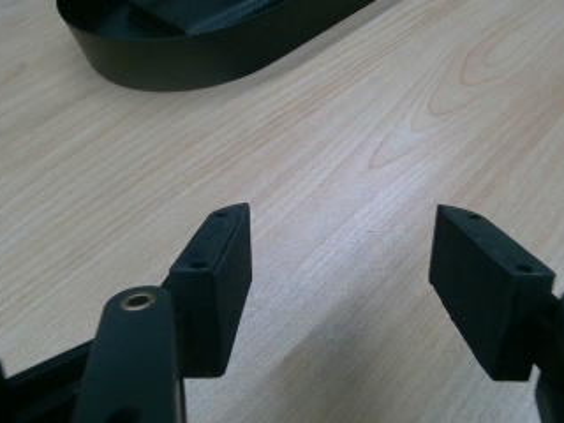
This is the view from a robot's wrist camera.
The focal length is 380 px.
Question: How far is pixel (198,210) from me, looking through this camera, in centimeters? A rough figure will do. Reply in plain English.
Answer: Pixel (198,210) sits 17 centimeters from the camera.

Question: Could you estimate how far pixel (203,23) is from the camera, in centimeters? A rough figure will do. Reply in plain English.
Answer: The camera sees pixel (203,23) at a depth of 22 centimeters.

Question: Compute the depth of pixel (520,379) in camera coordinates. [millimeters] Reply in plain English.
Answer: Relative to the camera, pixel (520,379) sits at a depth of 72 millimeters.

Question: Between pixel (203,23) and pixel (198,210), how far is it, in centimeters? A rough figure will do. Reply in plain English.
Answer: Straight-line distance, pixel (198,210) to pixel (203,23): 12 centimeters.

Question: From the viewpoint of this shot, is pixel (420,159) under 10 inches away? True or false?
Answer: true

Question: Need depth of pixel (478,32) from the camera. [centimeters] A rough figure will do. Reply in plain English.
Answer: Pixel (478,32) sits 22 centimeters from the camera.

